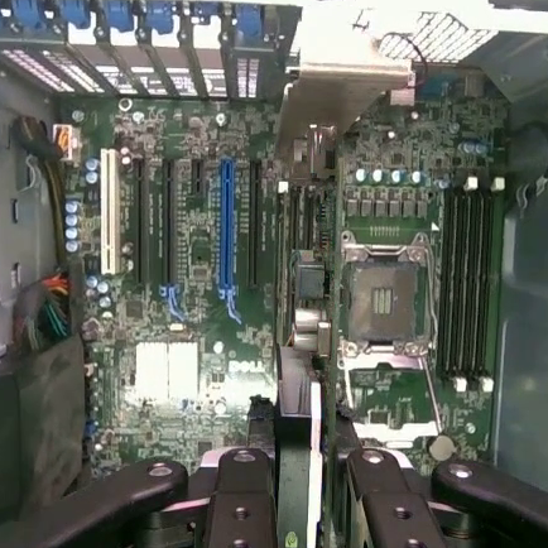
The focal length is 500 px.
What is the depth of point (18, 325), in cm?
29.0
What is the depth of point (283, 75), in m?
0.318
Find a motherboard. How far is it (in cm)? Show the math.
Location: (219, 253)
Endpoints: (86, 285), (498, 273)
Apparent span = sqrt((498 - 86)^2 + (285 - 273)^2) = 412 px
True span ≈ 30.3 cm
Depth = focal length * true span / apparent span = 500 * 30.3 / 412 = 36.8 cm
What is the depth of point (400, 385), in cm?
37.7
